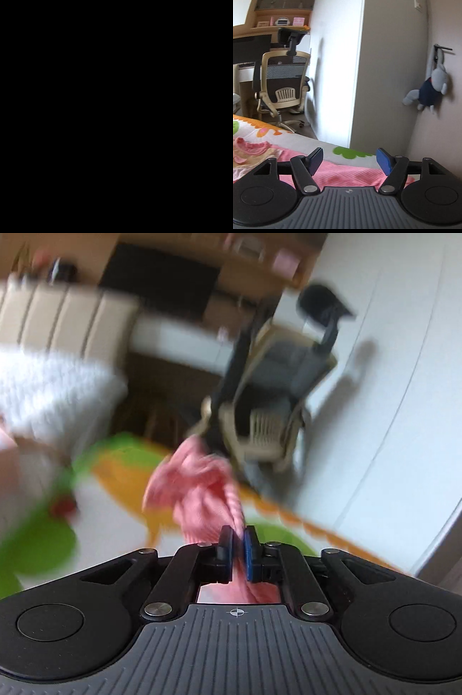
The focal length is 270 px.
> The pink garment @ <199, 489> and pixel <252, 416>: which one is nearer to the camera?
pink garment @ <199, 489>
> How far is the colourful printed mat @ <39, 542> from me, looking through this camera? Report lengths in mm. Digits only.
211
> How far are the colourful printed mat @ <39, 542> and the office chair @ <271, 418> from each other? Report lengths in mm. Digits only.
906
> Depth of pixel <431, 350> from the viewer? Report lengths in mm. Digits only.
642
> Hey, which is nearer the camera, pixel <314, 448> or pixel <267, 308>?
pixel <314, 448>
